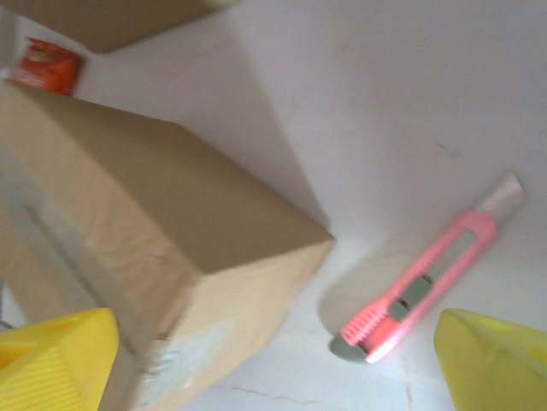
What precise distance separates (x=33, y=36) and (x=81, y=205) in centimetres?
52.8

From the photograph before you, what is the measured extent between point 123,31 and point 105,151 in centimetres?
25.9

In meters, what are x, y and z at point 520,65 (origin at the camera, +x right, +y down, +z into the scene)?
(0.169, -0.095, 0.226)

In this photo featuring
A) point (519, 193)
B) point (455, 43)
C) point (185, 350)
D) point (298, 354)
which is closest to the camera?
point (185, 350)

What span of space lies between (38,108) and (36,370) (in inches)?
8.54

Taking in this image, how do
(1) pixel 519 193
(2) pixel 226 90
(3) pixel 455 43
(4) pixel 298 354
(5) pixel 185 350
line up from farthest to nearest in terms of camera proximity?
1. (2) pixel 226 90
2. (4) pixel 298 354
3. (3) pixel 455 43
4. (1) pixel 519 193
5. (5) pixel 185 350

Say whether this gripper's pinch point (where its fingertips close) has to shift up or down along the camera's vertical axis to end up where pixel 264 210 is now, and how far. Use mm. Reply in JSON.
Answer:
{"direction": "up", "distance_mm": 30}

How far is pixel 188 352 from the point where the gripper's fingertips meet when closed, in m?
0.112

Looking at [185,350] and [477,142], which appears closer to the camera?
[185,350]

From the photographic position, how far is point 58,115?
0.224 metres

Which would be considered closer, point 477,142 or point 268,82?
point 477,142

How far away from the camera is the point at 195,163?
0.279 metres

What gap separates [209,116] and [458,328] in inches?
12.80

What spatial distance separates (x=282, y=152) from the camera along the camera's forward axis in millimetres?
316

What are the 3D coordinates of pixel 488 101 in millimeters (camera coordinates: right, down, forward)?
(153, -73, 235)

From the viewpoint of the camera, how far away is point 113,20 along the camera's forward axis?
37.2 centimetres

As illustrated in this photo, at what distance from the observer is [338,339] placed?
27.7 centimetres

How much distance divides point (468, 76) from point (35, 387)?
0.289 m

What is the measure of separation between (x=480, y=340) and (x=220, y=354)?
0.611ft

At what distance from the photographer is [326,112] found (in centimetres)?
29.5

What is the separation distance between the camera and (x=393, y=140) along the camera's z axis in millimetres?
266

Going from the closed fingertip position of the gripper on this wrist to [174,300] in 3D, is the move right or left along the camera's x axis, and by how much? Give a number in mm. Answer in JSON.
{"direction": "left", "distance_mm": 47}

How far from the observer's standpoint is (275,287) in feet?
0.770

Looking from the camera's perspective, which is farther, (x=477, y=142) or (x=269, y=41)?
(x=269, y=41)

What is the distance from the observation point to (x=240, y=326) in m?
0.226

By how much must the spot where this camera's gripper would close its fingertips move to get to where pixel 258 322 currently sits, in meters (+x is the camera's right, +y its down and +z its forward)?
(-0.011, 0.054, 0.157)

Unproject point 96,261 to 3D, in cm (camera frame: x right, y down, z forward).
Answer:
(-9.9, 3.1, 18.8)
